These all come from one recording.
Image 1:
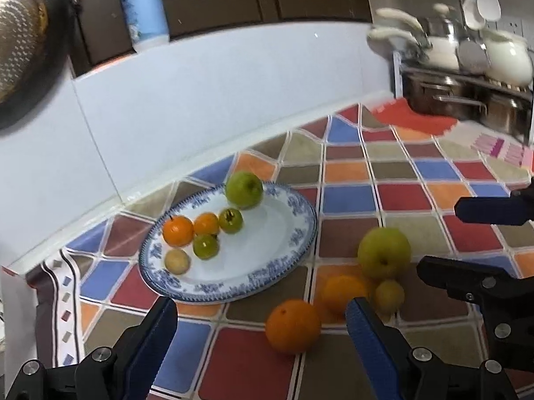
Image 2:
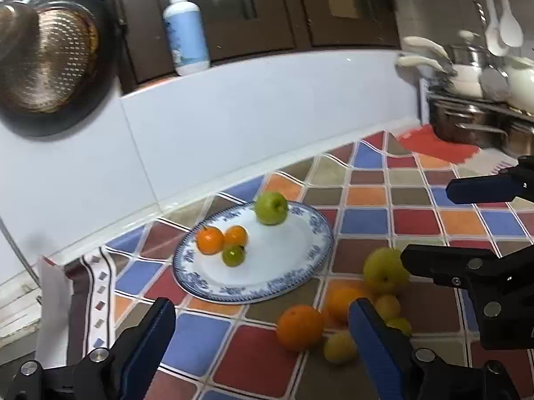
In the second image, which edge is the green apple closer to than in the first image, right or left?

left

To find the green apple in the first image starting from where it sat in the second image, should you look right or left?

right

